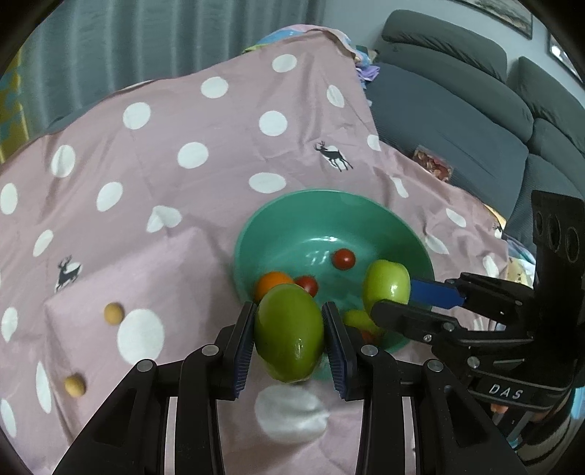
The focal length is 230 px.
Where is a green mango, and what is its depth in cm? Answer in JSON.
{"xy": [289, 332], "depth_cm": 9.1}
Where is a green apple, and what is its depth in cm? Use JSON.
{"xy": [385, 285], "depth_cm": 12.9}
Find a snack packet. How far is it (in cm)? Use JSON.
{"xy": [431, 164], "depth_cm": 49.6}
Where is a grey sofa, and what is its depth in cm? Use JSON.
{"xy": [456, 109], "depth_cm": 48.0}
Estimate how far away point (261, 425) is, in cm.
16.1
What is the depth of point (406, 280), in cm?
13.2
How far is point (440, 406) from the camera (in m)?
0.044
